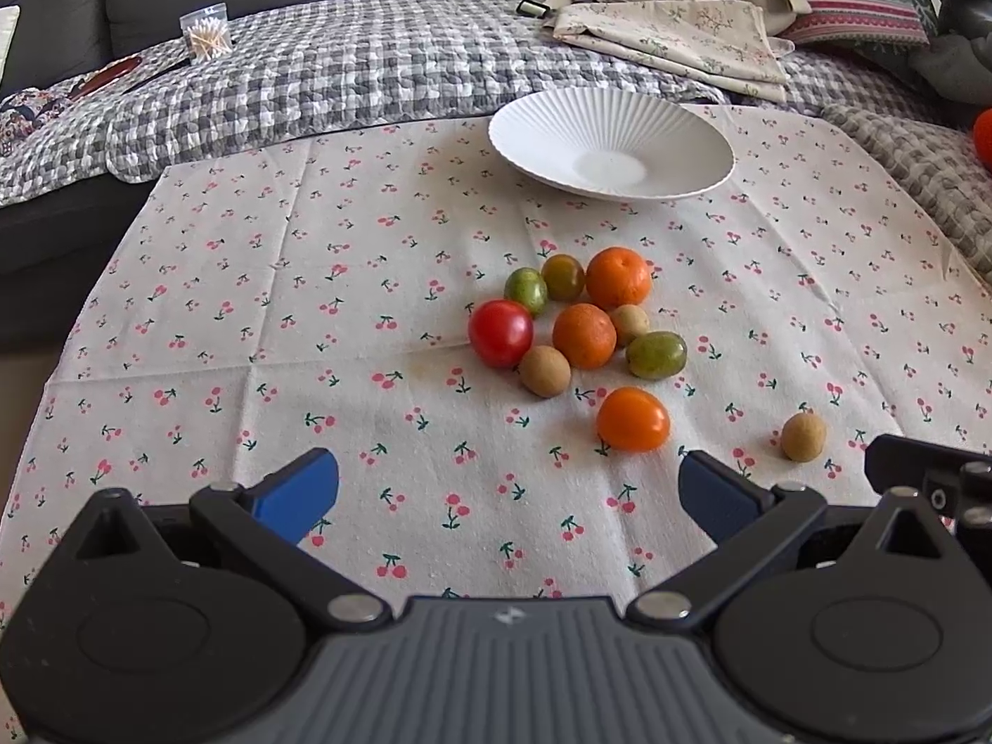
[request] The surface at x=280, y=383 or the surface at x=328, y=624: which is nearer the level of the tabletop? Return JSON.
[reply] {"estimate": "surface at x=280, y=383"}
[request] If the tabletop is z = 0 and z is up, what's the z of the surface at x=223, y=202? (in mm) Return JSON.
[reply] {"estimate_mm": 0}
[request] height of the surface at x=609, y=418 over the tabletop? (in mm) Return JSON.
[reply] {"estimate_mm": 18}
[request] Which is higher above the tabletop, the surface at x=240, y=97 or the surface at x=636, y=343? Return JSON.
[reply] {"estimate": "surface at x=240, y=97"}
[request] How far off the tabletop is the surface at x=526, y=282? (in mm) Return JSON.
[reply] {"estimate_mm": 22}
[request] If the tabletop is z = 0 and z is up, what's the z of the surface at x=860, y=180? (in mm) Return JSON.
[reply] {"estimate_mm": 16}
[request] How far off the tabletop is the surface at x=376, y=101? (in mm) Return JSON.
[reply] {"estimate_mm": 28}
